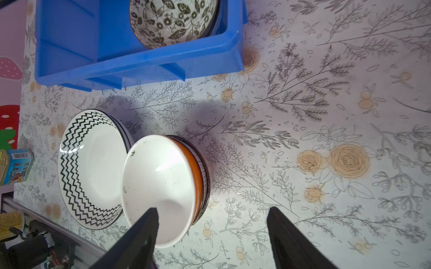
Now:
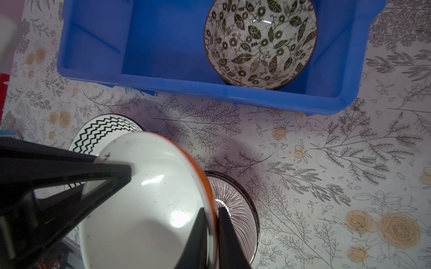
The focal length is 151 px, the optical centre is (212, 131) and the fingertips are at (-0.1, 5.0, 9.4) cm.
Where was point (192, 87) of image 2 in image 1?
[124, 60]
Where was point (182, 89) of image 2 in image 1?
[117, 64]
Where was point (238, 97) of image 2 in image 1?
[156, 57]
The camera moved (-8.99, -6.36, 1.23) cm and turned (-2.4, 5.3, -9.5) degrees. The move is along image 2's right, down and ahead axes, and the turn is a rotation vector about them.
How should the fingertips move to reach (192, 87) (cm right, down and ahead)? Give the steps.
Match in image 1: (124, 60)
Lens distortion: small
With the camera's turn undone = (124, 60) rotated by (2.4, -5.3, 9.5) degrees = (117, 32)
Disparity in x = 117 − 192 = -75 px
Pixels from centre = 117 − 212 = -95 px
Depth = (focal length × move right − pixels from centre × move ahead) ÷ disparity = (151 × (-8.99) − (-95) × 1.23) ÷ (-75) = (-1357.49 − (-116.85)) ÷ (-75) = -1240.64 ÷ (-75) = 16.5 cm
Right of the camera ≈ -2.2 cm
Down from the camera ≈ -4.4 cm
Offset = (right, down, depth) − fingertips = (-2.2, -4.4, 16.5) − (-0.1, 5.0, 9.4) = (-2.1, -9.4, 7.1) cm
Between the fingers? no
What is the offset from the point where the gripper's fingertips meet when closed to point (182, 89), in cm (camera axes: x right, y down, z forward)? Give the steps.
Match in image 1: (117, 64)
Lens distortion: small
With the camera's turn undone = (117, 64) rotated by (2.4, -5.3, 9.5) degrees = (108, 34)
Disparity in x = 108 − 182 = -74 px
Pixels from centre = 108 − 212 = -104 px
Depth = (focal length × move right − pixels from centre × move ahead) ÷ disparity = (151 × (-8.99) − (-104) × 1.23) ÷ (-74) = (-1357.49 − (-127.92)) ÷ (-74) = -1229.57 ÷ (-74) = 16.6 cm
Right of the camera ≈ -3.3 cm
Down from the camera ≈ -4.2 cm
Offset = (right, down, depth) − fingertips = (-3.3, -4.2, 16.6) − (-0.1, 5.0, 9.4) = (-3.2, -9.2, 7.2) cm
Between the fingers? no
